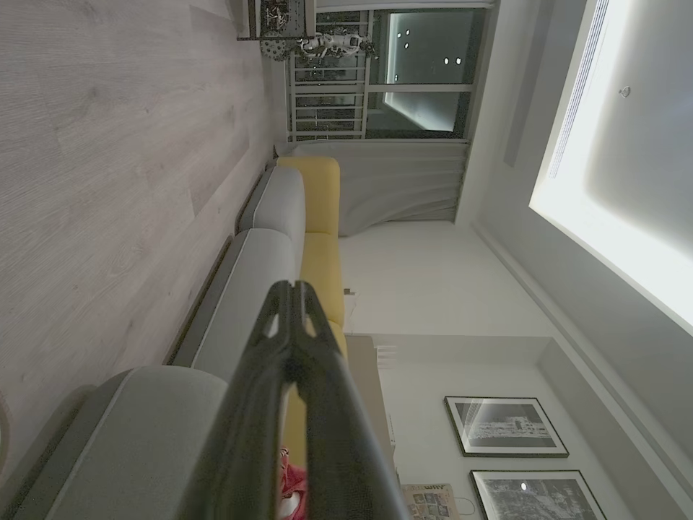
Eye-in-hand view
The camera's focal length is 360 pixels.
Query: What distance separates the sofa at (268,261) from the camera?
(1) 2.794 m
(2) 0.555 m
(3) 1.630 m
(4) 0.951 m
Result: (3)
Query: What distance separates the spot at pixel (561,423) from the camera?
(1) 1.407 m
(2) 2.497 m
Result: (2)
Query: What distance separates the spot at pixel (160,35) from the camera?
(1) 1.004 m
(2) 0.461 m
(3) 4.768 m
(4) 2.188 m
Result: (1)
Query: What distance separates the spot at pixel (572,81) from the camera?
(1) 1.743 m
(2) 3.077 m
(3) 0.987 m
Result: (2)
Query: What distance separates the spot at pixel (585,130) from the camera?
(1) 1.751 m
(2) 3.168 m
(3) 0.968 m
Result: (2)
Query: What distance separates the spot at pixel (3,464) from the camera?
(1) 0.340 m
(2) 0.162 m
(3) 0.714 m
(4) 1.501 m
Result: (1)
